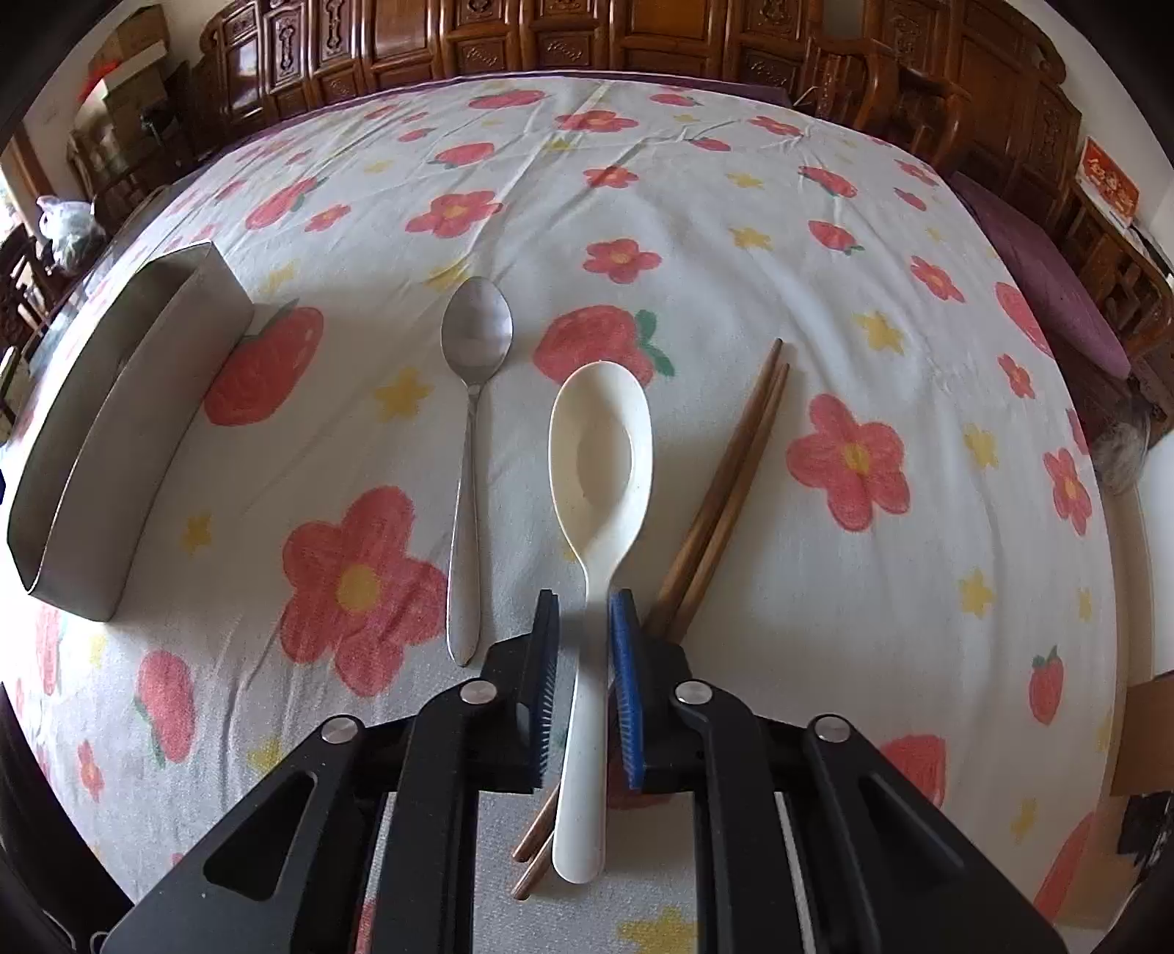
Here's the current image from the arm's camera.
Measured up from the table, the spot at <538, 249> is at 0.00 m.
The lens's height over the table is 0.13 m.
